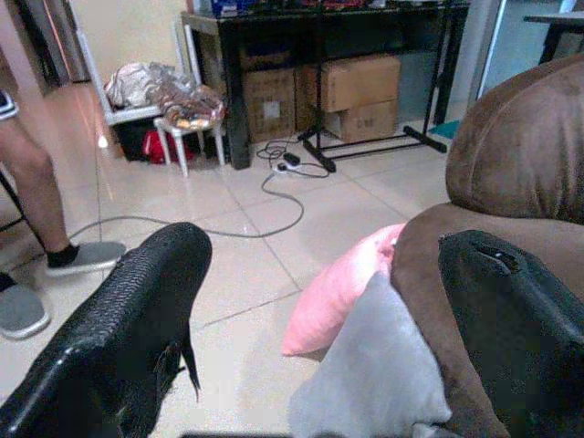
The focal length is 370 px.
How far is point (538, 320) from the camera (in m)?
0.07
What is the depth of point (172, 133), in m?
1.78
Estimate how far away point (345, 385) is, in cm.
58.5
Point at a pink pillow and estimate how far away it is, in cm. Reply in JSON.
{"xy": [325, 303], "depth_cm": 87.2}
